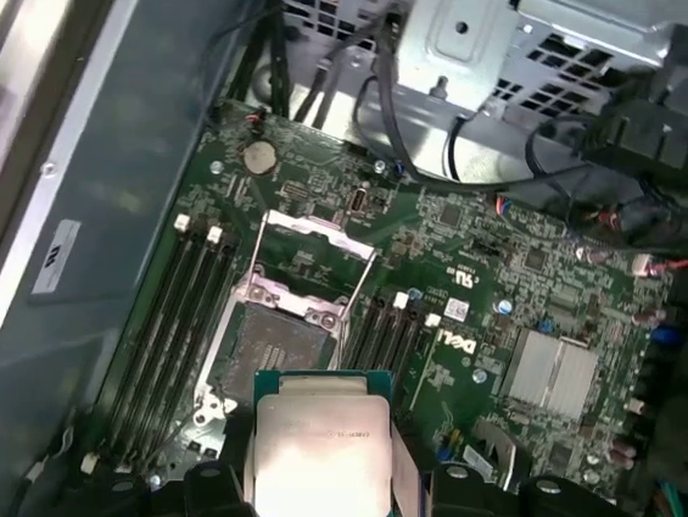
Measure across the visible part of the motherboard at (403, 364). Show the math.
Physical size: about 30.0 cm
Edge pixels: (147, 270), (614, 442)
Apparent size = sqrt((614 - 147)^2 + (442 - 270)^2) = 498 px
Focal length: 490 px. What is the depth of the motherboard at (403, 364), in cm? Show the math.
Distance from the camera = focal length * physical size / apparent size = 490 * 30.0 / 498 = 29.5 cm
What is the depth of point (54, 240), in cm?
18.0
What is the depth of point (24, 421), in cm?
21.7
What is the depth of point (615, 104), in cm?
24.4
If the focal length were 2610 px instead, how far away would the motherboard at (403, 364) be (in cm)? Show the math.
Distance from the camera = focal length * physical size / apparent size = 2610 * 30.0 / 498 = 157.2 cm
